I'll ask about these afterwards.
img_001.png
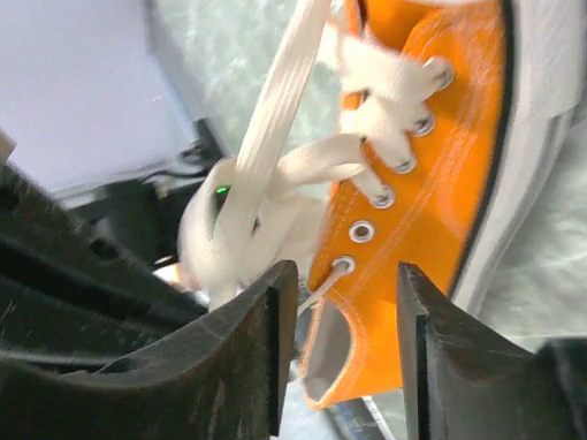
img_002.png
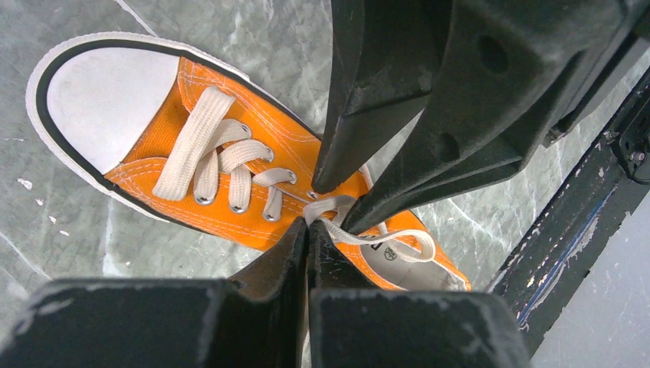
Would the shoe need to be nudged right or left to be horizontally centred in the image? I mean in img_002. Right.
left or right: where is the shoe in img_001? Right.
